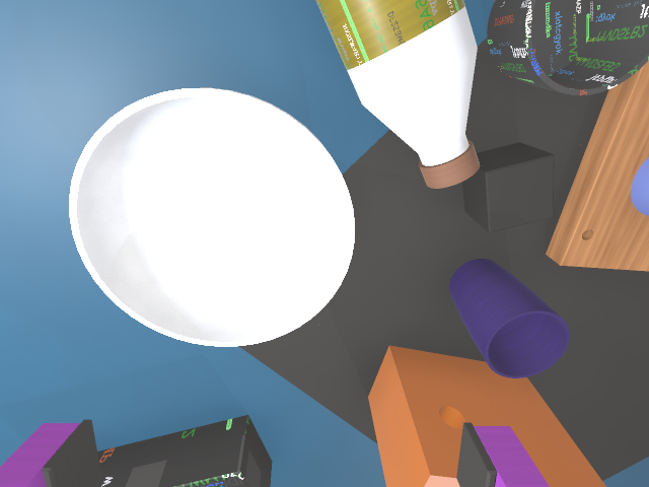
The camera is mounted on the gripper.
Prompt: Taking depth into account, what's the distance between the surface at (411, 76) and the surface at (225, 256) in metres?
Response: 0.158

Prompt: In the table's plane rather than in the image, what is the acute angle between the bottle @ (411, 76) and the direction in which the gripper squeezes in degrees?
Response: 62

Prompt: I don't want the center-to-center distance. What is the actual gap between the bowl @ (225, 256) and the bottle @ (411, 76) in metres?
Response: 0.029

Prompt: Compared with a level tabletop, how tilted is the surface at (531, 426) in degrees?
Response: 90

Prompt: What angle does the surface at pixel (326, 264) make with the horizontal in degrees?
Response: 70

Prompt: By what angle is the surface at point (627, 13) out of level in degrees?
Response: 84

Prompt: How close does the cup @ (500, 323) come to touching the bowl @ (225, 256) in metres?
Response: 0.088

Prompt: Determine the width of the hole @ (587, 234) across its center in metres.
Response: 0.008

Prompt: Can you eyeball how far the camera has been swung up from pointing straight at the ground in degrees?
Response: 25

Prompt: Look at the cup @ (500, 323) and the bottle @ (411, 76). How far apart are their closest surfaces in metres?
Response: 0.076

